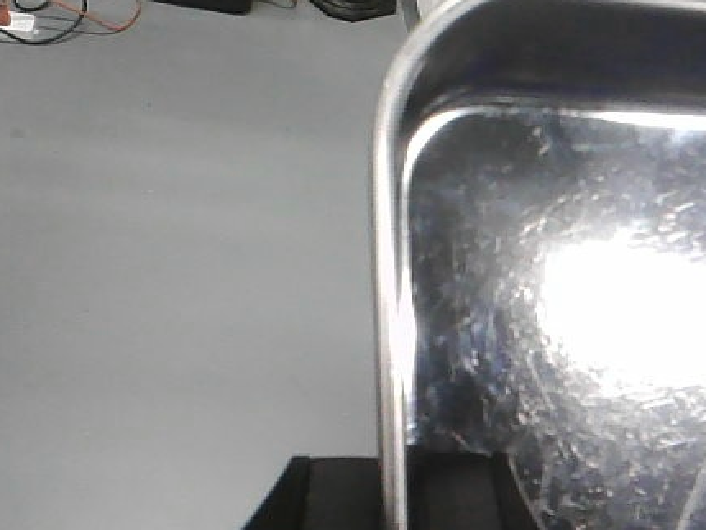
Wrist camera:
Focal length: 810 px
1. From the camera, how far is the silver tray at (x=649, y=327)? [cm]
17.6 cm.
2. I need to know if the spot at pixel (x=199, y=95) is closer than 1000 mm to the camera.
No.
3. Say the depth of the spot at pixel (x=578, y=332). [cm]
16.9 cm.
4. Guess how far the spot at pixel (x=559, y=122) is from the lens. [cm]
17.1 cm.
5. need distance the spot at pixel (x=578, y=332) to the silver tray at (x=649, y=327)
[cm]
1.9 cm.
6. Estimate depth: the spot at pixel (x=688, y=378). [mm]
177 mm.
